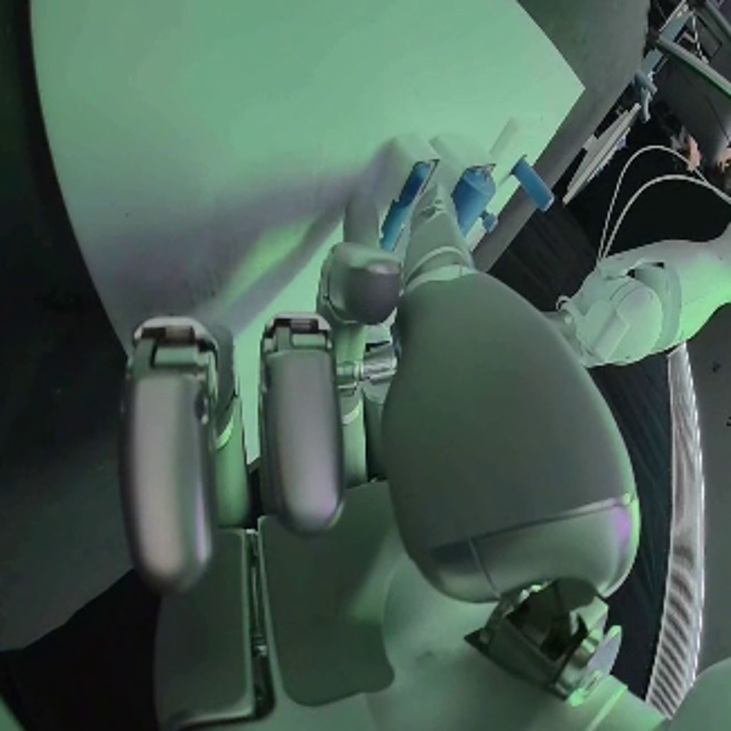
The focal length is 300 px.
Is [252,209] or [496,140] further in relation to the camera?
[496,140]

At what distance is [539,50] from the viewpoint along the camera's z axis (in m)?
0.117

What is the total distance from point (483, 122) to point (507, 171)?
0.308 ft

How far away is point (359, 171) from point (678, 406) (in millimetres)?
2849

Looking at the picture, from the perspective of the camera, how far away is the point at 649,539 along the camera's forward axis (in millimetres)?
1043

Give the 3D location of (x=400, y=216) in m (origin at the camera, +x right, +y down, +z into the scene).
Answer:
(0.016, -0.056, 0.133)

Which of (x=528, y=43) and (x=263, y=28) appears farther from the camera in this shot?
(x=528, y=43)

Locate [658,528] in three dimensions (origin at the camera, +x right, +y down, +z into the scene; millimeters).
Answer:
(1547, 820, 1097)

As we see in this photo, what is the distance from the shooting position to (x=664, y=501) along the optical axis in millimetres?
1197

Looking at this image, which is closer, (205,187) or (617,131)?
(205,187)

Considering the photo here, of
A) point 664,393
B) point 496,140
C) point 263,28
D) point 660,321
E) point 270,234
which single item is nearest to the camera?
point 263,28

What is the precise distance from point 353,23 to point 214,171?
0.051 m

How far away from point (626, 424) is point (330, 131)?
6.241ft

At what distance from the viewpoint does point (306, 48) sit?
60 millimetres

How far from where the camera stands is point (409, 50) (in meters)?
0.078

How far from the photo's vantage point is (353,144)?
0.098 metres

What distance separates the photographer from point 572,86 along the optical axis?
18.8cm

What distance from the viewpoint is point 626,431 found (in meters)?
1.253

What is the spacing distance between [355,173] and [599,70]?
346 millimetres

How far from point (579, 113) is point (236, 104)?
1.414ft

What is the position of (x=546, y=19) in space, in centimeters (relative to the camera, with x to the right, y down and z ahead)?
(9.5, -14.9, 9.7)

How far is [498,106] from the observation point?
139 mm

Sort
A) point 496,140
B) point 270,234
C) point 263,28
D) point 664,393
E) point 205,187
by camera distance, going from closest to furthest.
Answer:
point 263,28
point 205,187
point 270,234
point 496,140
point 664,393
